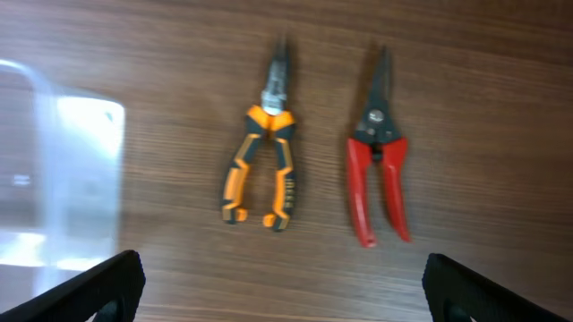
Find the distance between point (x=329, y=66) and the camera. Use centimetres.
25.1 centimetres.
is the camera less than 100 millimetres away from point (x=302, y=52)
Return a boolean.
False
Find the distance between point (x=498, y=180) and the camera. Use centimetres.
26.7 centimetres.
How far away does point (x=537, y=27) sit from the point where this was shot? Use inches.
9.9 inches.
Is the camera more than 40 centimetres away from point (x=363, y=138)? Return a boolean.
False
